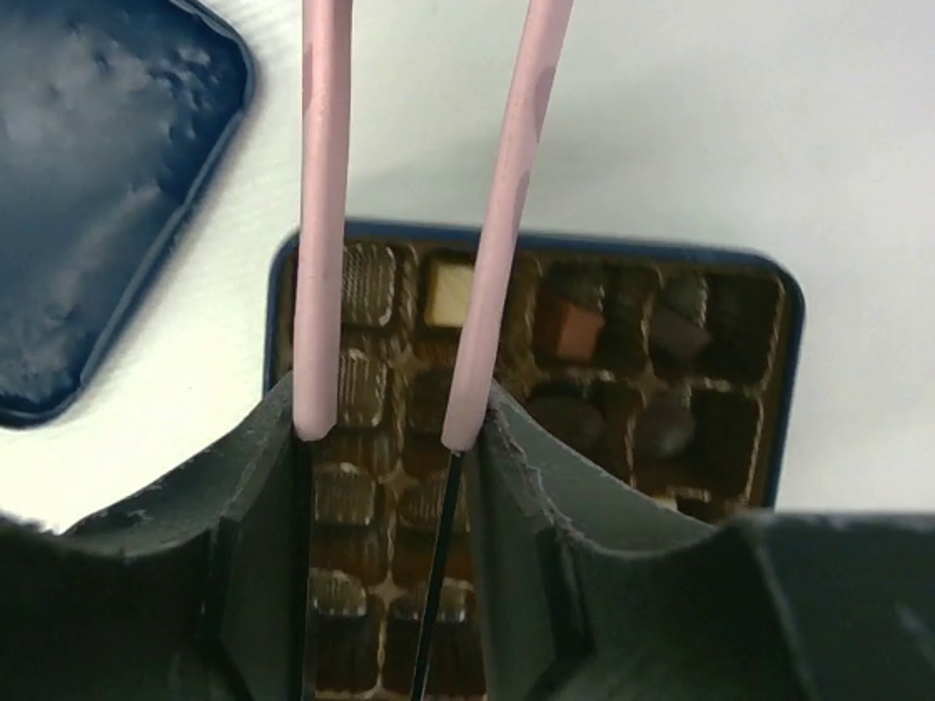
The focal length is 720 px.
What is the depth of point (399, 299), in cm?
25.7
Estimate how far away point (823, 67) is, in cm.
29.1
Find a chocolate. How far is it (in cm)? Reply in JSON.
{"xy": [570, 324], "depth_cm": 26.3}
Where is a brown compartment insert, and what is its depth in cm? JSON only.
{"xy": [643, 359], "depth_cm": 26.4}
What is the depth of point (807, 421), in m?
0.31
